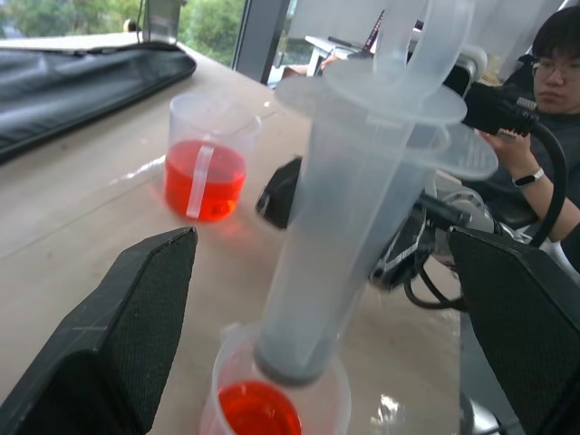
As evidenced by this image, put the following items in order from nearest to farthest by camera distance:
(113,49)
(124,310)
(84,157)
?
(124,310)
(84,157)
(113,49)

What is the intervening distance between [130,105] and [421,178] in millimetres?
454

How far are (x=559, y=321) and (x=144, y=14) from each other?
74.9cm

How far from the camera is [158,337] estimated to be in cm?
7.2

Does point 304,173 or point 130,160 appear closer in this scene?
point 304,173

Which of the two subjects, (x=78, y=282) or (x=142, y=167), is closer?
(x=78, y=282)

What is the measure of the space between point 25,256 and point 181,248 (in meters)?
0.238

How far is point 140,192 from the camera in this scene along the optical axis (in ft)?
1.161

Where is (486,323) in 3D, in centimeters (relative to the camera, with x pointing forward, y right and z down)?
(8.1, 4.4, 2.3)

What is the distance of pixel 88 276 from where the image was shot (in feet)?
0.865

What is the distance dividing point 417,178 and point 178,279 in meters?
0.078

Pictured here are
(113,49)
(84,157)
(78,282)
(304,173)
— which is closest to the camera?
(304,173)

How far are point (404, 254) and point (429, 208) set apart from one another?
2.6 cm

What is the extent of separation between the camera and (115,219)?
0.315m

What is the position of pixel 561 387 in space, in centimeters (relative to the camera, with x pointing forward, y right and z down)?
(6.0, 4.5, 2.8)

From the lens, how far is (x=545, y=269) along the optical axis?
7.0 cm

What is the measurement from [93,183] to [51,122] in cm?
8.9

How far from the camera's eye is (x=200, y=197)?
34.3 centimetres

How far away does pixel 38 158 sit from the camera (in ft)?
1.099

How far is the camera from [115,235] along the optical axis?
303 mm

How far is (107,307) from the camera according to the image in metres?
0.060

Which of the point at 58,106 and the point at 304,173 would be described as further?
the point at 58,106

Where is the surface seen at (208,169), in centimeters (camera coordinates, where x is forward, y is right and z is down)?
(32.9, -7.9, -4.9)
